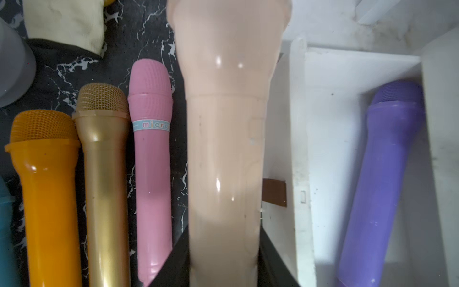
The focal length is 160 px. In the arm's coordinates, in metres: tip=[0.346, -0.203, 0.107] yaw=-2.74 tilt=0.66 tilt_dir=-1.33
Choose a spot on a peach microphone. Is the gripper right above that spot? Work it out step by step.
Peach microphone: at (226, 139)
Spot straight below the gripper: (224, 231)
Offset right in the picture: about -0.005 m
Offset up in the picture: about 0.044 m
Picture right, in the arm's axes = (cos(yaw), sin(yaw)) = (cos(-2.74), sin(-2.74)) = (-0.920, -0.391)
Picture up, in the arm's axes = (-sin(yaw), cos(yaw)) = (0.391, -0.920)
Move = offset right * picture right + offset up * picture up = -0.005 * (-0.920, -0.391) + 0.044 * (0.391, -0.920) = (0.022, -0.039) m
Goal = tip + move = (0.346, -0.203) + (0.022, -0.039) = (0.368, -0.242) m
Length of the move = sqrt(0.022^2 + (-0.039)^2) = 0.045 m
Lined up (within 0.02 m)? 0.045 >= 0.02, so no
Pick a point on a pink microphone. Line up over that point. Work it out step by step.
Pink microphone: at (151, 161)
Spot straight below the gripper: (224, 231)
Offset right in the picture: about -0.066 m
Offset up in the picture: about 0.042 m
Picture right, in the arm's axes = (cos(yaw), sin(yaw)) = (cos(-2.74), sin(-2.74)) = (-0.920, -0.391)
Picture up, in the arm's axes = (-sin(yaw), cos(yaw)) = (0.391, -0.920)
Move = offset right * picture right + offset up * picture up = -0.066 * (-0.920, -0.391) + 0.042 * (0.391, -0.920) = (0.077, -0.013) m
Goal = tip + move = (0.346, -0.203) + (0.077, -0.013) = (0.423, -0.216) m
Length of the move = sqrt(0.077^2 + (-0.013)^2) = 0.078 m
Lined up before the move (within 0.02 m)? 0.078 >= 0.02, so no
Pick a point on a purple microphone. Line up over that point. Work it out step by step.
Purple microphone: at (382, 179)
Spot straight below the gripper: (224, 231)
Offset right in the picture: about 0.167 m
Offset up in the picture: about 0.023 m
Picture right, in the arm's axes = (cos(yaw), sin(yaw)) = (cos(-2.74), sin(-2.74)) = (-0.920, -0.391)
Picture up, in the arm's axes = (-sin(yaw), cos(yaw)) = (0.391, -0.920)
Move = offset right * picture right + offset up * picture up = 0.167 * (-0.920, -0.391) + 0.023 * (0.391, -0.920) = (-0.145, -0.086) m
Goal = tip + move = (0.346, -0.203) + (-0.145, -0.086) = (0.201, -0.289) m
Length of the move = sqrt((-0.145)^2 + (-0.086)^2) = 0.169 m
Lined up before the move (within 0.02 m)? 0.169 >= 0.02, so no
